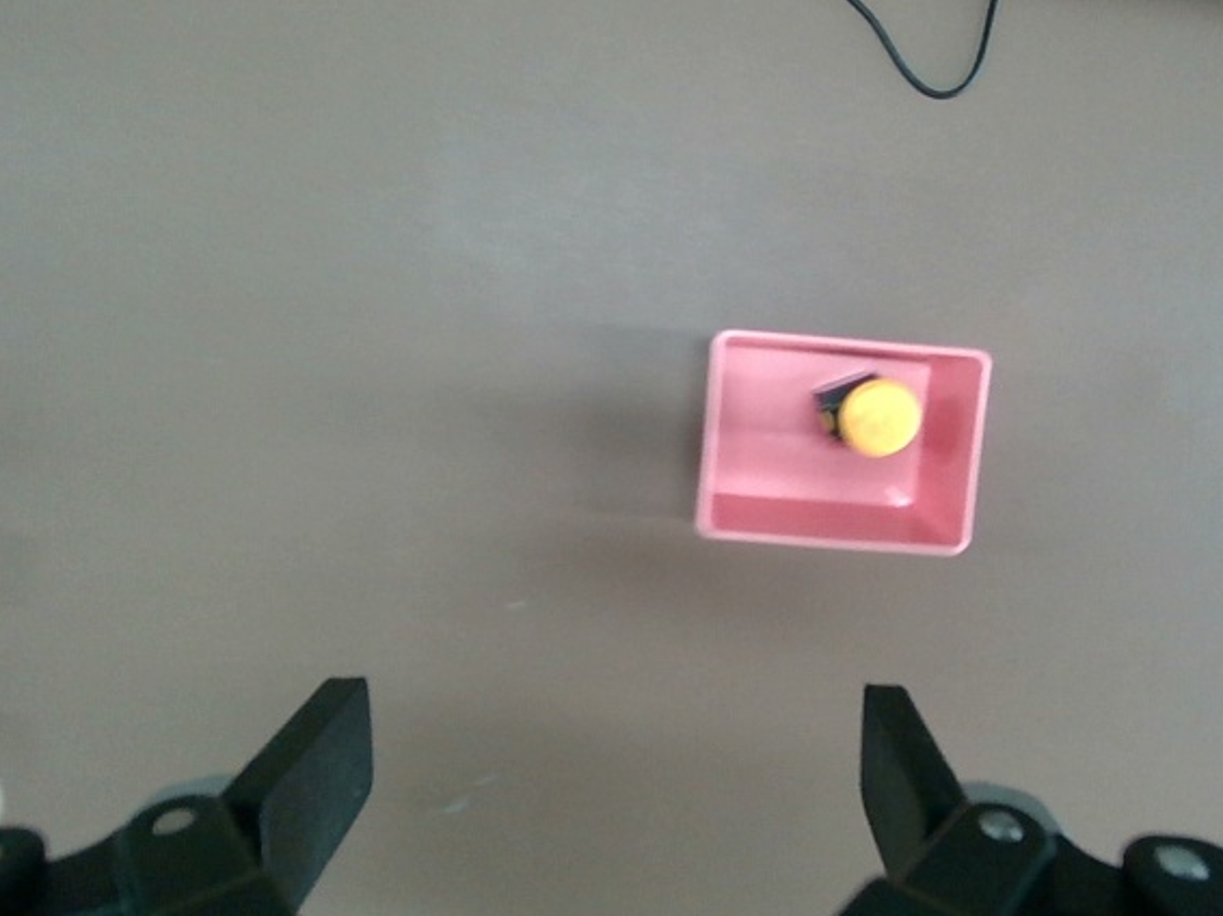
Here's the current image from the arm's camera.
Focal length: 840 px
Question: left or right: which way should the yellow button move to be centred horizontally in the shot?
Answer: Left.

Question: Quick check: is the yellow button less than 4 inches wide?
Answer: Yes.

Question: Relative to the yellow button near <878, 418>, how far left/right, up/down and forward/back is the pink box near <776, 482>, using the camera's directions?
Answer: Left 1.6 inches, down 1.6 inches, forward 3.5 inches.

